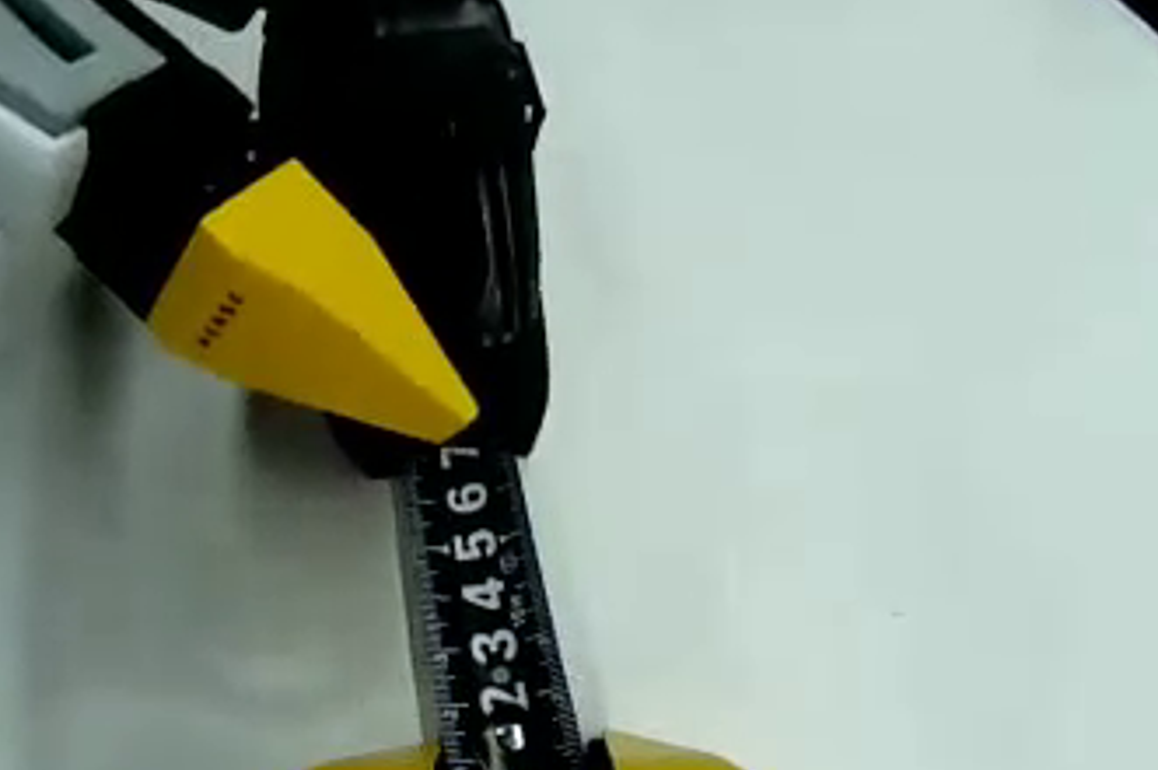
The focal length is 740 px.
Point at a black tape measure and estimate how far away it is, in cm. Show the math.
Pixel: (488, 656)
Edges: (417, 650), (550, 619)
Size in pixels = sqrt((550 - 417)^2 + (650 - 619)^2) = 137 px
Actual size ≈ 2.4 cm
Depth = focal length * actual size / size in pixels = 740 * 2.4 / 137 = 13.0 cm
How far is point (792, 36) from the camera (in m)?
0.236
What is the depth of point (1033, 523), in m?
0.138
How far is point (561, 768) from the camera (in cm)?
11.3
